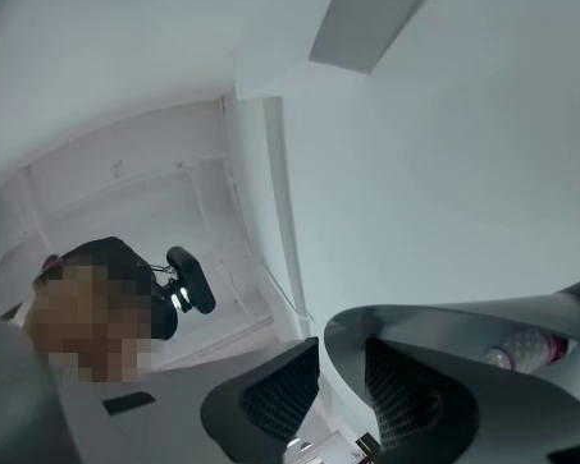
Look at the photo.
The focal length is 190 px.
Judging by eye, the surface at (305, 214) is 74.7 centimeters from the camera.
The z-distance from the camera to the surface at (209, 152) is 149.1 centimeters.
Out of the surface at (497, 224) and the surface at (227, 101), the one further from the camera is the surface at (227, 101).
Out of the surface at (255, 318) and the surface at (441, 297), the one further from the camera is the surface at (255, 318).
The scene depth at the surface at (315, 309) is 102.7 centimeters.
The estimated distance from the surface at (315, 309) to the surface at (227, 101) is 143.2 centimeters.
